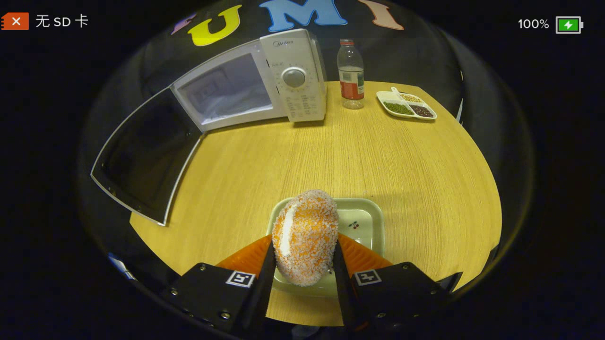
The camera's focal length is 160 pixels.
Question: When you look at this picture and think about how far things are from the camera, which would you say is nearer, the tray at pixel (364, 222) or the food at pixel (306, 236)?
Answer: the food

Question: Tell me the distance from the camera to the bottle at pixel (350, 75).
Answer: 25.1 centimeters

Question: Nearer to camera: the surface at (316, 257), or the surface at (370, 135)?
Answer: the surface at (316, 257)

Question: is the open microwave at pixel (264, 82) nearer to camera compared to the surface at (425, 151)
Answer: no

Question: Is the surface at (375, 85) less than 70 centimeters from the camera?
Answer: yes

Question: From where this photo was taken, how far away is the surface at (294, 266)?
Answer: 9.5 centimeters

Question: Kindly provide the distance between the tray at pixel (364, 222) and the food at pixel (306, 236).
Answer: 11.1 centimeters

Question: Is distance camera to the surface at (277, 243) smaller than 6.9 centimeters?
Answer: no

